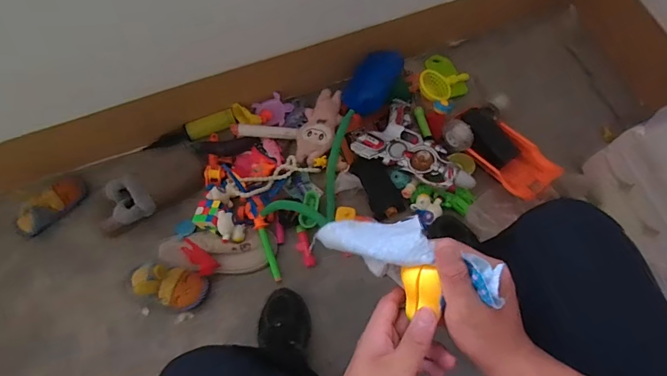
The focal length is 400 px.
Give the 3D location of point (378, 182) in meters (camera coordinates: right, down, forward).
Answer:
(0.102, -0.013, 0.912)

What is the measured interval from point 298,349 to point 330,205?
1.014ft

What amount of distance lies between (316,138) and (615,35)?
735 millimetres

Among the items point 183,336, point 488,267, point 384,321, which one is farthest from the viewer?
point 183,336

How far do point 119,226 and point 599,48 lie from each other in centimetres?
119.2

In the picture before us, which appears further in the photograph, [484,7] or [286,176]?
[484,7]

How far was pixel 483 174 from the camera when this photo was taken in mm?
896

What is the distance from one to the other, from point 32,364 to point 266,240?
54.6 centimetres

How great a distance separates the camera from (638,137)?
28.54 inches

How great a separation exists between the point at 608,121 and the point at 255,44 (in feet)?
2.782

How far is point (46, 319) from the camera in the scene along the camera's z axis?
0.871 meters

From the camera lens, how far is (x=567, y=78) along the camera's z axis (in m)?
1.000

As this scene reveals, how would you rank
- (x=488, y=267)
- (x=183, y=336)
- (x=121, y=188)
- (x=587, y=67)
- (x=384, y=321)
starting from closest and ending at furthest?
(x=488, y=267) → (x=384, y=321) → (x=183, y=336) → (x=121, y=188) → (x=587, y=67)

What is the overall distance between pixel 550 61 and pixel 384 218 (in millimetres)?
590

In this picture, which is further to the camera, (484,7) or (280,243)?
(484,7)

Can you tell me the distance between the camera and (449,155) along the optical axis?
35.82 inches

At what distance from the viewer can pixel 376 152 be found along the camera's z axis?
917mm

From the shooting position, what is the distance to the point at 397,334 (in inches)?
13.88

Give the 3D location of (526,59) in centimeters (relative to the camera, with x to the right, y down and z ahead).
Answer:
(49.3, -32.9, 103.0)

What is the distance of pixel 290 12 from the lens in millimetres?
961

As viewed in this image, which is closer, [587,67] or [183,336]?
[183,336]

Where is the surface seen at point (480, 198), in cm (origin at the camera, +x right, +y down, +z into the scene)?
(32.1, 2.2, 88.4)

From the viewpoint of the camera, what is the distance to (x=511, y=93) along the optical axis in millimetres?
1063
